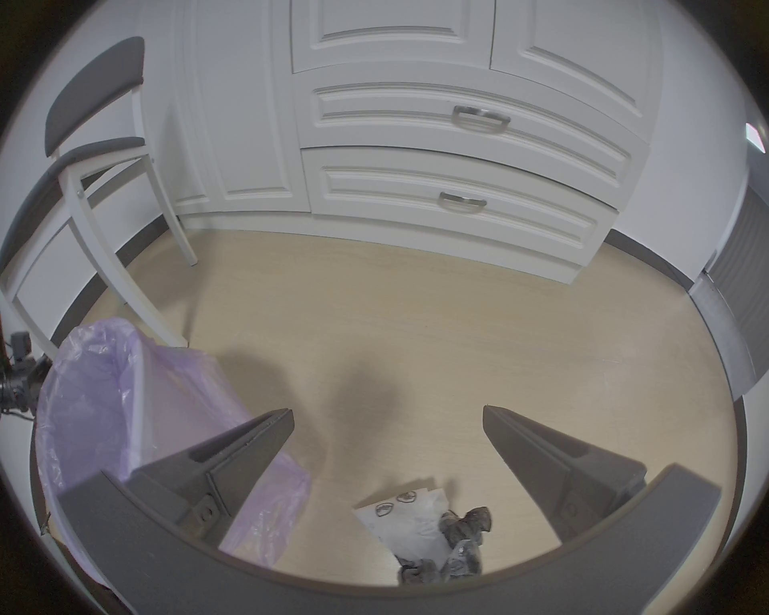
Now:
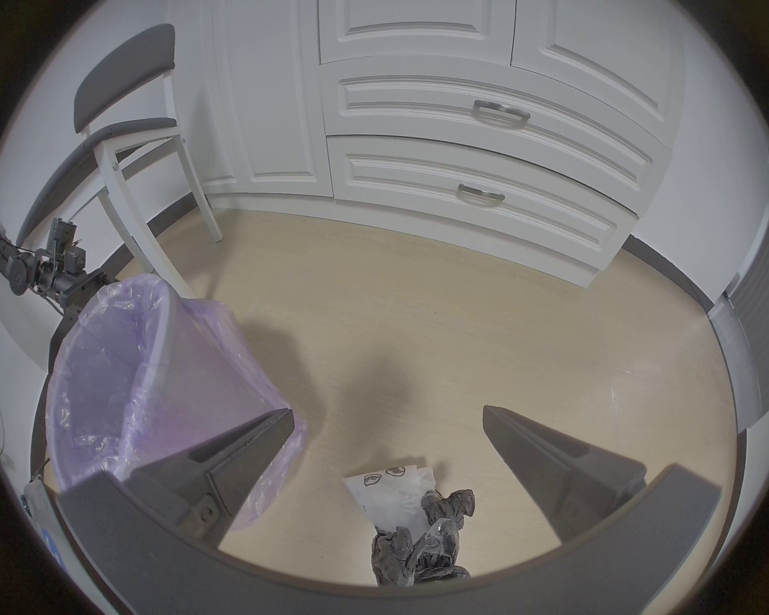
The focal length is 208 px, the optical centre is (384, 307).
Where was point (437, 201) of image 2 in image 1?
[419, 211]
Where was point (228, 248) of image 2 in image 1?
[204, 272]
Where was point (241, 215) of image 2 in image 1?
[215, 235]
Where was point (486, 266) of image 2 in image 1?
[472, 272]
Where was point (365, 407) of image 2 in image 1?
[366, 434]
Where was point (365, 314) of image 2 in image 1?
[354, 334]
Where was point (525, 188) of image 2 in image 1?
[507, 192]
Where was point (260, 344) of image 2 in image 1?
[247, 376]
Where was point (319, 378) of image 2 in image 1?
[314, 408]
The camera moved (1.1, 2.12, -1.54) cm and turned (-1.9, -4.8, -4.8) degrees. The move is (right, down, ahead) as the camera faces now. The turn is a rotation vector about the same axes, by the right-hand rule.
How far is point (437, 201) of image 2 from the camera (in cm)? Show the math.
Same point in image 1: (419, 211)
Lens distortion: too large to triangulate
Depth: about 47.0 cm
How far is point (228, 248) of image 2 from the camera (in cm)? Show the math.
Same point in image 1: (204, 272)
Lens distortion: too large to triangulate
Depth: about 56.4 cm
